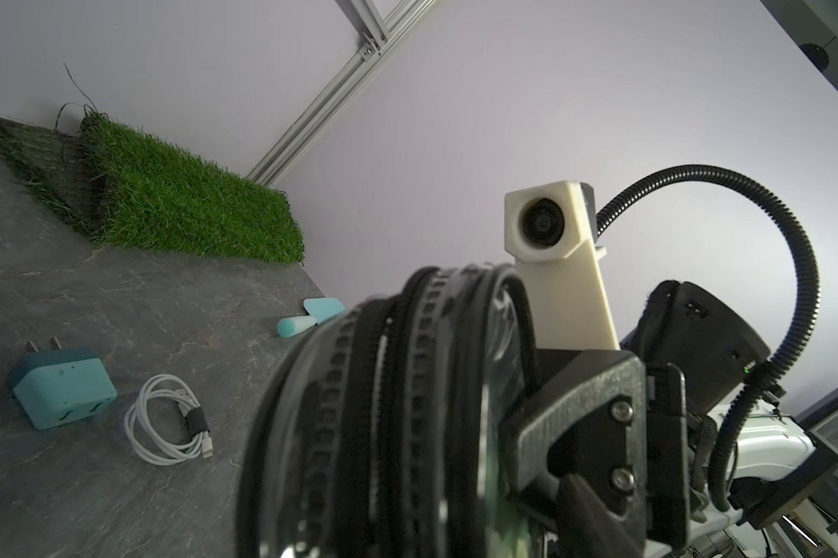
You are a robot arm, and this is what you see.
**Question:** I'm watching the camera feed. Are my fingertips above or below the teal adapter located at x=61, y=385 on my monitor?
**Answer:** below

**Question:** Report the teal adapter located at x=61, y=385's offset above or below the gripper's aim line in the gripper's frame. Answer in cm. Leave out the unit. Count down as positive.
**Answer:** 7.9

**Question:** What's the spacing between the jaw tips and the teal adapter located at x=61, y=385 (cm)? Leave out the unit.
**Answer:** 30.9

